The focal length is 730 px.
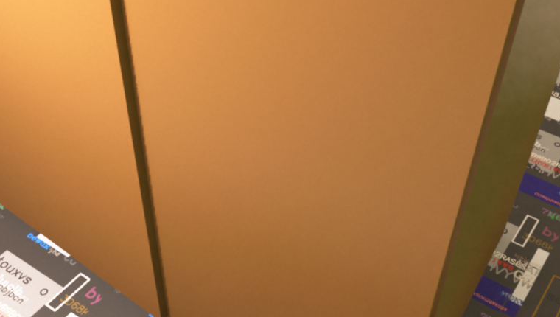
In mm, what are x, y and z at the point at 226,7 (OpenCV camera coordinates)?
(-36, -101, 493)

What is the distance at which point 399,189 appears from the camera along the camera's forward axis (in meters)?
0.509

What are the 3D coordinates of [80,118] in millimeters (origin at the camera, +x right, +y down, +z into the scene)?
(-182, -37, 673)

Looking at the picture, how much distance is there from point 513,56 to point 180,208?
0.353m

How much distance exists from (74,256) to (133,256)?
14.8 cm

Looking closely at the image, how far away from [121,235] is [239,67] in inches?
12.24

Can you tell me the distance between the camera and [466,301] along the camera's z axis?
80.8 cm

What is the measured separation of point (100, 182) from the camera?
2.367 feet

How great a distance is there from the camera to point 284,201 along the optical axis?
0.587 m

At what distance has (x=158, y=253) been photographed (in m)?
0.751

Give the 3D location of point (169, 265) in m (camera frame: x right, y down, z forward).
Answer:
(-0.112, 0.109, 0.750)

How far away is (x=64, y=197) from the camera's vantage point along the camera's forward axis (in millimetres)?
801

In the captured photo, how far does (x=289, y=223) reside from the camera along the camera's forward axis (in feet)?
1.967

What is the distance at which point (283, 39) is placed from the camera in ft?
1.586

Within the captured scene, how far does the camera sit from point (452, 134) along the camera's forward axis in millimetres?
456

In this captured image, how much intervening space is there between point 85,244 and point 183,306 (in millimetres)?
140
